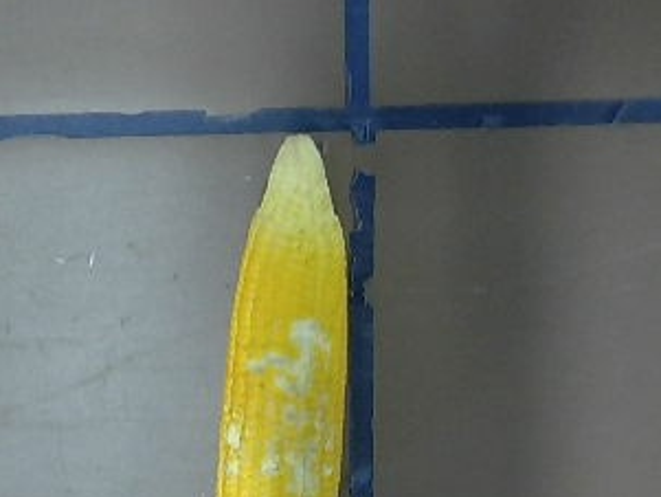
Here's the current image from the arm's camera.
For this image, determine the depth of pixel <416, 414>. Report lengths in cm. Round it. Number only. 41
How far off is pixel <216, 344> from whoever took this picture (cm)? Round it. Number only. 40
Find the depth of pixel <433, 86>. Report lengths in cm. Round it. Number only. 38
